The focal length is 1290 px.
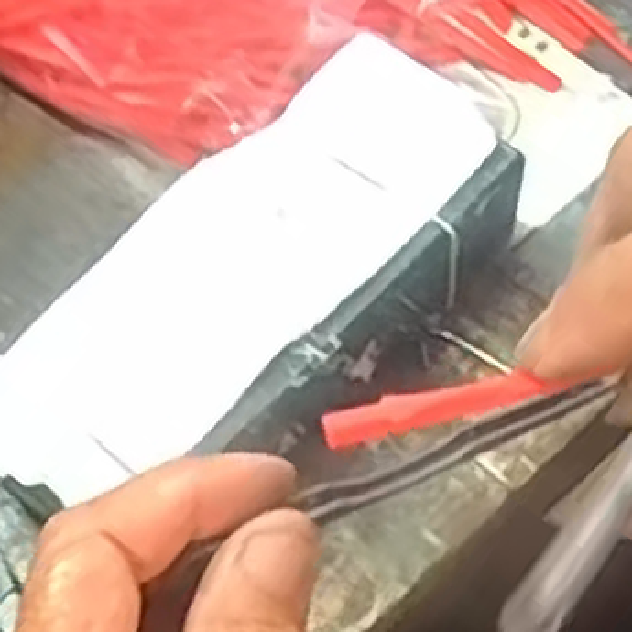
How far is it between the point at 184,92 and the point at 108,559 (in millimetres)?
220

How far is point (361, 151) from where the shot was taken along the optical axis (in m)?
0.35

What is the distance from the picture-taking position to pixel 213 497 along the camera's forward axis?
218 millimetres

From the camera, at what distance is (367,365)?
0.35 metres

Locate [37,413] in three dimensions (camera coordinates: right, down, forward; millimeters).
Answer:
(-65, 23, 307)

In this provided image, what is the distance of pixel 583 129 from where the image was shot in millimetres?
413

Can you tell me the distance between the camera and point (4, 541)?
33.7 cm

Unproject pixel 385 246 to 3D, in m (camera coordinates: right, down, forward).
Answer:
(0.018, -0.018, 0.332)

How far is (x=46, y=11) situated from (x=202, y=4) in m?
0.05

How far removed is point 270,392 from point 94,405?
41 mm

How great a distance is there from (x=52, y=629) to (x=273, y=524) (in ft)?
0.14

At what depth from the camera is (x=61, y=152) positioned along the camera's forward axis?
409 millimetres

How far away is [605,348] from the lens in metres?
0.19

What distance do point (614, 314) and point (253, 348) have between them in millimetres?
142

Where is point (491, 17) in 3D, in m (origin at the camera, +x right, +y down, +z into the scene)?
(0.060, -0.102, 0.432)

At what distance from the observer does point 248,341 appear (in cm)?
31.9

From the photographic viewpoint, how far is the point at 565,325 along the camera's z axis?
19.7 centimetres

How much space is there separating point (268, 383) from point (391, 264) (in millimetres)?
46
